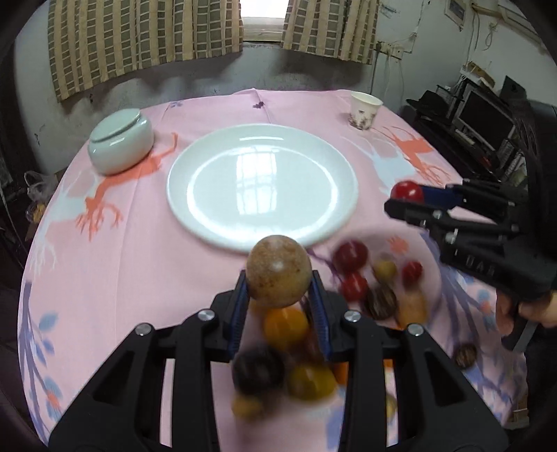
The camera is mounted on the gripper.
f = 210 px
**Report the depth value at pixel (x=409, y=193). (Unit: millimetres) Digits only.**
146

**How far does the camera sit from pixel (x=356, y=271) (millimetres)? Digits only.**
208

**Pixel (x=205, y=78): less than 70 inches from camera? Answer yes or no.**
yes

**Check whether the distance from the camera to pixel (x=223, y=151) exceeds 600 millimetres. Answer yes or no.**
no

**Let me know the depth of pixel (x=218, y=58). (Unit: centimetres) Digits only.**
72.5

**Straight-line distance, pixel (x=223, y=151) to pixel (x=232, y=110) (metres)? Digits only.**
0.181

